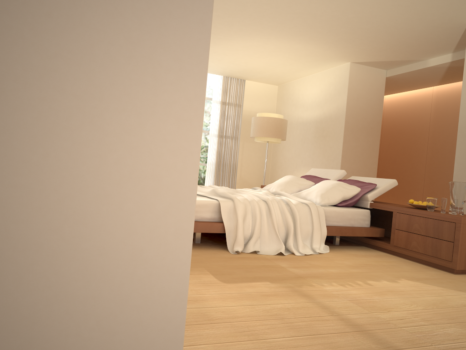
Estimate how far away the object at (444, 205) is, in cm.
407.6
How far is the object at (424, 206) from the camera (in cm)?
447.4
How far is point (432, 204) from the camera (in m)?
4.167
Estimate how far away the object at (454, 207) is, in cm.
401.0
